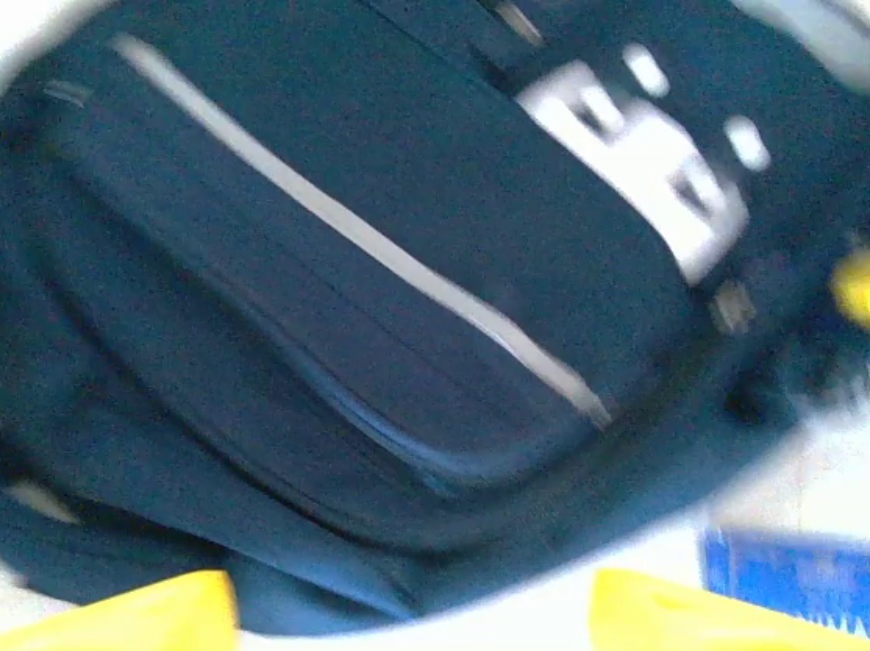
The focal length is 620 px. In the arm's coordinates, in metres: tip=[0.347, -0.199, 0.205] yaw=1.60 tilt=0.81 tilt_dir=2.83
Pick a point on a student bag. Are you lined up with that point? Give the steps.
Student bag: at (367, 313)
Where the gripper would land if it went straight down: (286, 584)
Offset right in the picture: about 0.026 m
Offset up in the picture: about 0.098 m
Picture right, in the arm's axes = (cos(yaw), sin(yaw)) = (cos(1.60), sin(1.60)) = (-0.029, 1.000)
Picture up, in the arm's axes = (-sin(yaw), cos(yaw)) = (-1.000, -0.029)
Move = offset right * picture right + offset up * picture up = 0.026 * (-0.029, 1.000) + 0.098 * (-1.000, -0.029) = (-0.099, 0.023) m
Goal = tip + move = (0.347, -0.199) + (-0.099, 0.023) = (0.248, -0.176) m
Distance to move = sqrt((-0.099)^2 + 0.023^2) = 0.102 m
Lined up (within 0.02 m)? 0.102 >= 0.02, so no
